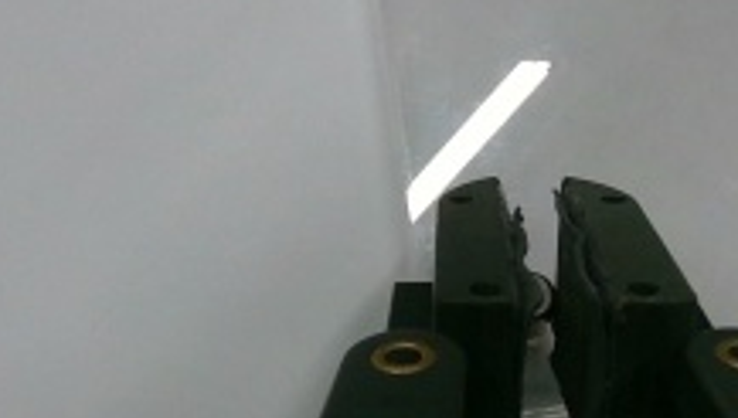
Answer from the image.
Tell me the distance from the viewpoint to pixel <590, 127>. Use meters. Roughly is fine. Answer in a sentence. From the viewpoint of this photo, pixel <590, 127> is 0.13 meters away.
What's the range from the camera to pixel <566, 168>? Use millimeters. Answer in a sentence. The camera sees pixel <566, 168> at a depth of 119 millimeters.
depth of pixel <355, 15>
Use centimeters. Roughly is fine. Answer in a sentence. The z-distance from the camera to pixel <355, 15> is 15 centimeters.
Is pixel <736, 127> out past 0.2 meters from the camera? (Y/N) N
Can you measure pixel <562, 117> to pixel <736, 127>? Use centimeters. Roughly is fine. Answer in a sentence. The distance from pixel <562, 117> to pixel <736, 127> is 3 centimeters.
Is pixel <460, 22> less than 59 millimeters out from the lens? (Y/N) N
